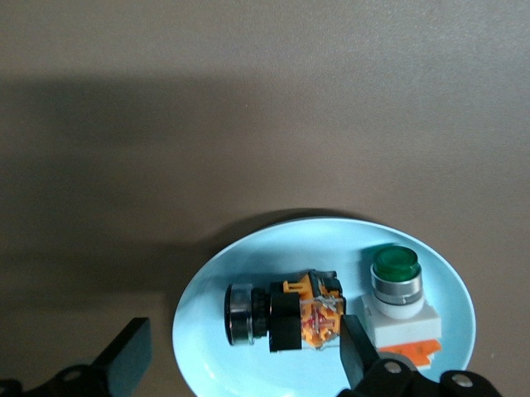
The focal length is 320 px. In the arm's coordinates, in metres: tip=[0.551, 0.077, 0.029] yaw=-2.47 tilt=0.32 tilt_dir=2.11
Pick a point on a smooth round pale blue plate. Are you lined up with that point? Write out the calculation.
Smooth round pale blue plate: pixel (339, 244)
Going straight down, the gripper lands at: (249, 312)
Gap right in the picture ≈ 0.051 m
Gap up in the picture ≈ 0.026 m
Picture right, in the arm's axes = (cos(yaw), sin(yaw)) = (cos(-2.47), sin(-2.47)) = (-0.783, -0.622)
Picture up, in the arm's axes = (-sin(yaw), cos(yaw)) = (0.622, -0.783)
Move = gap right × picture right + gap up × picture up = 0.051 × (-0.783, -0.622) + 0.026 × (0.622, -0.783) = (-0.024, -0.052) m
Target = tip + move = (0.551, 0.077) + (-0.024, -0.052) = (0.527, 0.025) m
Distance to move = √((-0.024)² + (-0.052)²) = 0.057 m
Lined up (within 0.02 m)? 0.057 ≥ 0.02, so no
